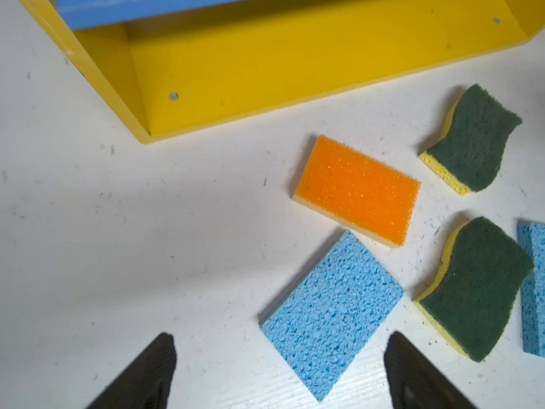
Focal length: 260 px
Q: If this photo were rotated a quarter turn clockwise, would the blue sponge @ <337, 307> end up below or above the dark green wavy-edged sponge @ <464, 157>?
(a) below
(b) above
A: b
Q: Starting at the dark green wavy-edged sponge @ <464, 157> in the picture, which direction, right or left, leads horizontally to the blue sponge @ <337, 307>?
(a) right
(b) left
A: b
Q: Would telling the robot to swing its gripper rightward in the camera frame send it away from it or toward it, with respect to the orange sponge @ <350, 188>?
(a) away from it
(b) toward it
A: b
Q: Which of the dark green wavy-edged sponge @ <464, 157> or the blue sponge @ <337, 307> sits with a smaller gap to the image's upper border?
(a) the blue sponge
(b) the dark green wavy-edged sponge
A: b
